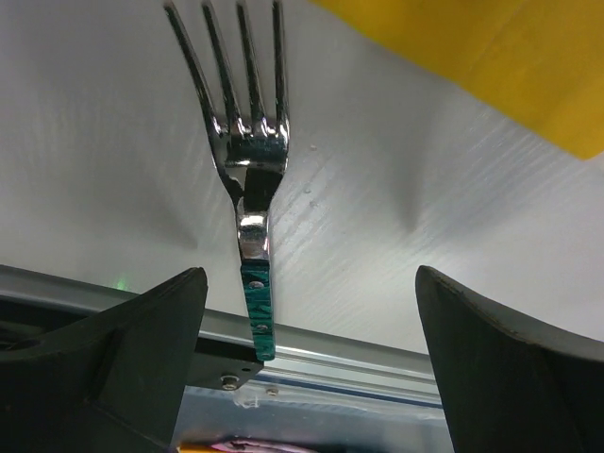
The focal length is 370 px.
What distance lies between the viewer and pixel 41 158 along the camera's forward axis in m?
0.12

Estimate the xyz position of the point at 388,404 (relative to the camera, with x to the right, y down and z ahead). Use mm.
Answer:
(79, 171, 353)

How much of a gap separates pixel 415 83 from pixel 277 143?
0.04 m

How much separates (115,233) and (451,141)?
0.13 metres

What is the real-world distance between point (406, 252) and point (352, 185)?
4.8 cm

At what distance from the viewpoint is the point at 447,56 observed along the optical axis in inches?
3.47

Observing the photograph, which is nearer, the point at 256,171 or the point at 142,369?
the point at 142,369

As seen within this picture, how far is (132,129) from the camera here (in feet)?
0.35

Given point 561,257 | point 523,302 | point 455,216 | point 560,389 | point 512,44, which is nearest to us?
point 560,389

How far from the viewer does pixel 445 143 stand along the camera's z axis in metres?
0.11

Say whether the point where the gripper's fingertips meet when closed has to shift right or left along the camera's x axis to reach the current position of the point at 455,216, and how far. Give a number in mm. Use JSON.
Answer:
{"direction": "right", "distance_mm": 54}

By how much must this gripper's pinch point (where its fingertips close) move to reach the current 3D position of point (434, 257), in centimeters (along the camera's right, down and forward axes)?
(5.4, -0.6, 1.0)

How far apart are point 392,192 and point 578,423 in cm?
8.2

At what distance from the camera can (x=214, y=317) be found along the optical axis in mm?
214

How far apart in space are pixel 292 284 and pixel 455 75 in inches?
4.63

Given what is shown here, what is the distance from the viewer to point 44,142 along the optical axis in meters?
0.11

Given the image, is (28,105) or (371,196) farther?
(371,196)

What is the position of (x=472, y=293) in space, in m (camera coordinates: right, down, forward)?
(0.050, 0.020, 0.110)

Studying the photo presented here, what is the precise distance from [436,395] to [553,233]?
0.800 feet

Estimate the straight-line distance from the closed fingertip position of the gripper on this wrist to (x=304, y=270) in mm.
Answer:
19

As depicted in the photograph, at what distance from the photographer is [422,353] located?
256 mm

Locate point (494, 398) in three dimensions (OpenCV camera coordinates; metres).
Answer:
(0.043, 0.039, 0.084)

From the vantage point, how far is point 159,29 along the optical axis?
0.08 metres

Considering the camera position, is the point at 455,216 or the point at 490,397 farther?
the point at 455,216

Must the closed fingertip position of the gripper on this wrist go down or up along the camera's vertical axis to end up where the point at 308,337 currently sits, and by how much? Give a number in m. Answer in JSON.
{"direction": "down", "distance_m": 0.052}

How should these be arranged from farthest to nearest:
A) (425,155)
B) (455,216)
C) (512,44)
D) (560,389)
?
(455,216) > (425,155) > (512,44) > (560,389)

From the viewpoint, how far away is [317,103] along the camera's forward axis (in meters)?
0.10
